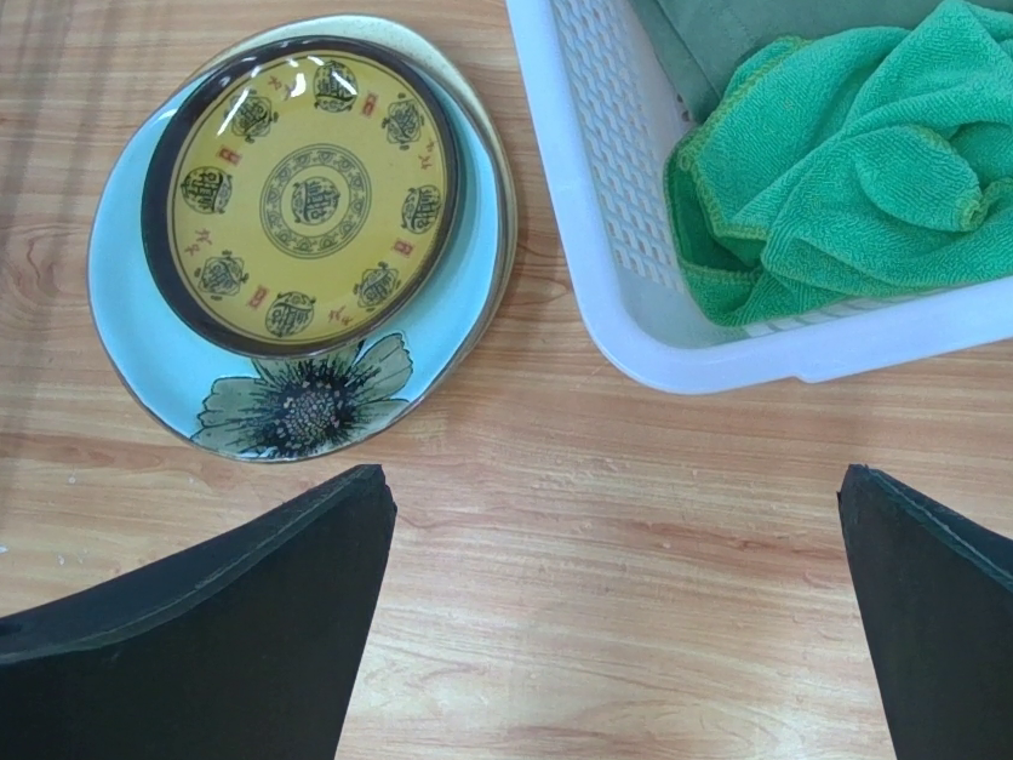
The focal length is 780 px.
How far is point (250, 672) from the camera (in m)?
0.094
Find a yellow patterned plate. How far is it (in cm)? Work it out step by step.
Pixel: (308, 195)
Opposite edges: (301, 38), (301, 355)
Apparent span = 355 - 38 = 317 px
Real span ≈ 14.8 cm
Distance = focal length * real span / apparent span = 780 * 14.8 / 317 = 36.4 cm
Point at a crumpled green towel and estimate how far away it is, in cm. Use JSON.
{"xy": [945, 144], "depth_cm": 24.6}
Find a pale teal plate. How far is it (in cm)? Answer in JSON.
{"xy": [135, 335], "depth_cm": 35.5}
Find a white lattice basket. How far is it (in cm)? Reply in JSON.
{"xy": [581, 235], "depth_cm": 25.2}
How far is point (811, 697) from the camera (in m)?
0.325
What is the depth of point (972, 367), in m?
0.328
